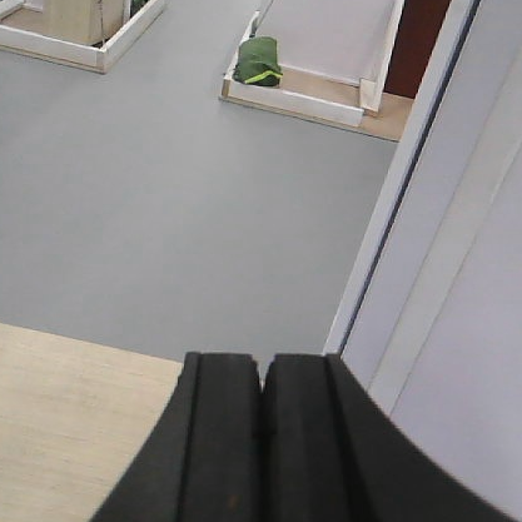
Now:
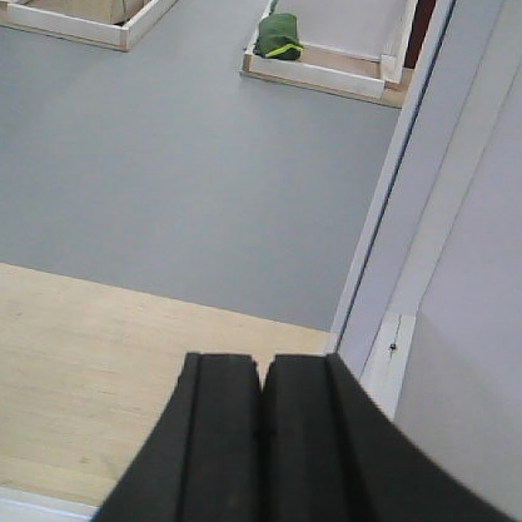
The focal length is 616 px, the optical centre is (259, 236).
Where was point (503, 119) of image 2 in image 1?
[457, 292]
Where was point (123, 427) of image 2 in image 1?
[84, 500]
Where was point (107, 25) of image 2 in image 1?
[84, 47]
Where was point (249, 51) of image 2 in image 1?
[228, 77]
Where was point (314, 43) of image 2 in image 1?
[294, 65]
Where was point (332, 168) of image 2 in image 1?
[308, 204]
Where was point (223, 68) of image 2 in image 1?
[202, 92]
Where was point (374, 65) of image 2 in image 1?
[354, 90]
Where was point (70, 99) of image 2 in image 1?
[44, 127]
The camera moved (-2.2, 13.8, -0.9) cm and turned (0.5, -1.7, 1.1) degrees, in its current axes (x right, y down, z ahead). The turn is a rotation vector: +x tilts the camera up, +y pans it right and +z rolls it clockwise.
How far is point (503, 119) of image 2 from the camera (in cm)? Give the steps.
Same point in image 1: (457, 292)
Lens distortion: small
With the camera's turn undone = (457, 292) rotated by (-0.5, 1.7, -1.1) degrees = (479, 294)
Disparity in y = 294 - 119 = 175 px
Pixels from centre = 294 - 236 = 58 px
Depth = (focal length * move down - pixels from centre * move ahead) / disparity = (616 * 13.8 - 58 * (-0.9)) / 175 = (8500.8 - (-52.2)) / 175 = 8553 / 175 = 48.9 cm
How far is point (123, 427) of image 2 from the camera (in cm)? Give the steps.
Same point in image 1: (84, 500)
Lens distortion: small
With the camera's turn undone = (84, 500) rotated by (-0.5, 1.7, -1.1) degrees = (108, 507)
Disparity in y = 507 - 427 = 80 px
Pixels from centre = 507 - 236 = 271 px
Depth = (focal length * move down - pixels from centre * move ahead) / disparity = (616 * 13.8 - 271 * (-0.9)) / 80 = (8500.8 - (-243.9)) / 80 = 8744.7 / 80 = 109.3 cm
